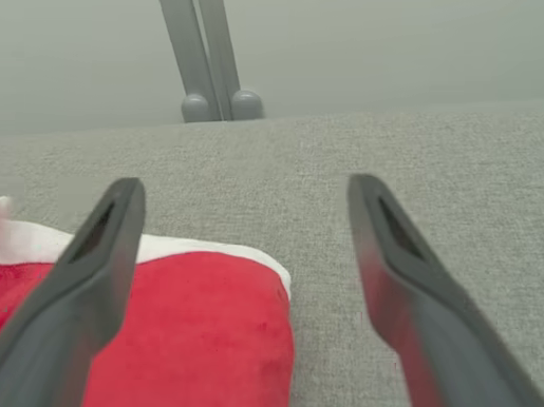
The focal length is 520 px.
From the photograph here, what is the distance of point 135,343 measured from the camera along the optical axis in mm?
189

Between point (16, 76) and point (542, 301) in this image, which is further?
point (16, 76)

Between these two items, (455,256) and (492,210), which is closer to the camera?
(455,256)

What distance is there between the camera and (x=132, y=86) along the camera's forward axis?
2.226 ft

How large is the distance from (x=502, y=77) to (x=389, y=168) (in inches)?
15.56

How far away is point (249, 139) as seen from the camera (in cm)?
34.8

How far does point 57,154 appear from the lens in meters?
0.366

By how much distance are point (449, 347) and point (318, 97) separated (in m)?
0.608

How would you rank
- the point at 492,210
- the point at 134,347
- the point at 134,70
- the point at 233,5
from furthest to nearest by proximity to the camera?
the point at 134,70 → the point at 233,5 → the point at 492,210 → the point at 134,347

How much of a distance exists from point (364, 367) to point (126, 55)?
0.556 m

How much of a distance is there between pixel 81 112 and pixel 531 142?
59.3 centimetres

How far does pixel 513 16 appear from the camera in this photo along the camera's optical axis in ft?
1.855

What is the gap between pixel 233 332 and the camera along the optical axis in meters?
0.189

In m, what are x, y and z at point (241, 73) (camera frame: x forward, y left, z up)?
(0.651, 0.039, 0.166)

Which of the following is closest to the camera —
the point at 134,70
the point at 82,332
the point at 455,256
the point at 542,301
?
the point at 82,332

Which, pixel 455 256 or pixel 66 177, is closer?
pixel 455 256

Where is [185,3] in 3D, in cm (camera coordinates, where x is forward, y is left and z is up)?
(59.4, 10.3, 23.8)

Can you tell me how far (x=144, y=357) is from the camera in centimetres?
18.5

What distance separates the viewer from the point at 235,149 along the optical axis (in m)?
0.341

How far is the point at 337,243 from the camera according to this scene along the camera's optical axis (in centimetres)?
25.6

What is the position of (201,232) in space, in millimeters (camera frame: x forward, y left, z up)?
(273, 37, -15)

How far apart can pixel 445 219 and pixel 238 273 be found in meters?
0.111

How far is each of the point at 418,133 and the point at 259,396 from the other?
0.209 meters
